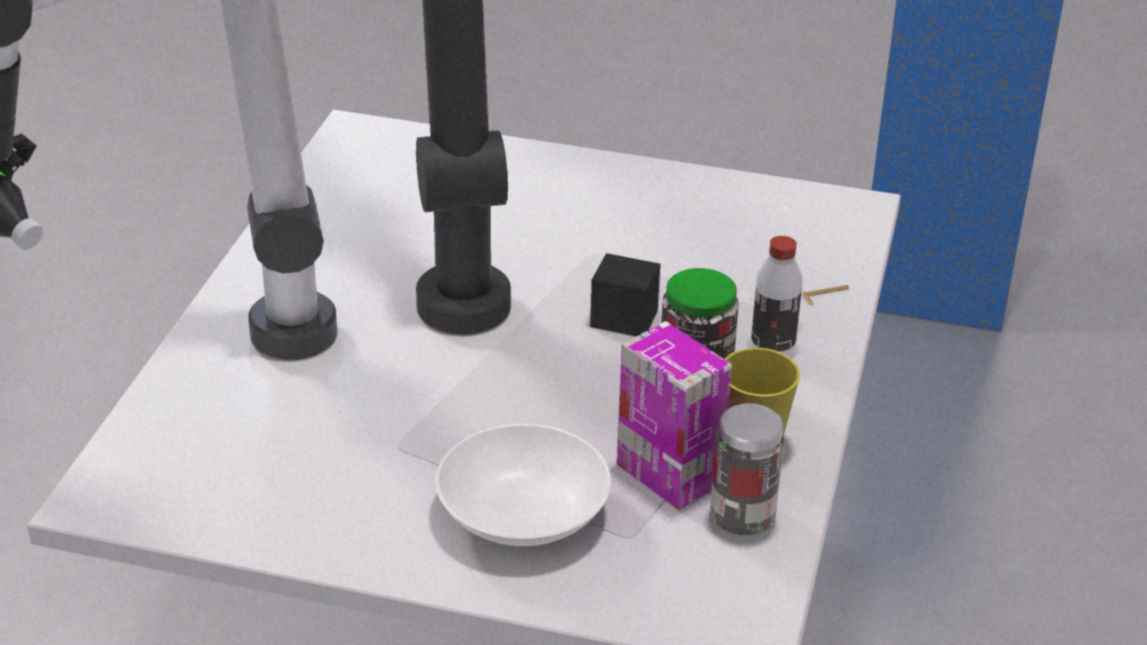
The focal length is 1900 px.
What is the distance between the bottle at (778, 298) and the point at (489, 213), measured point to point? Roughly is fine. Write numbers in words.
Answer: Thirty-four centimetres
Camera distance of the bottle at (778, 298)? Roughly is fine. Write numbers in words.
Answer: Two hundred eleven centimetres
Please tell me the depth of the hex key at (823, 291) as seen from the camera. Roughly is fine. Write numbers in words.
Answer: Two hundred twenty-seven centimetres
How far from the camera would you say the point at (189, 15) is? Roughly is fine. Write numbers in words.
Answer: Four hundred forty-seven centimetres
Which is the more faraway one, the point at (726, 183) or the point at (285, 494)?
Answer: The point at (726, 183)
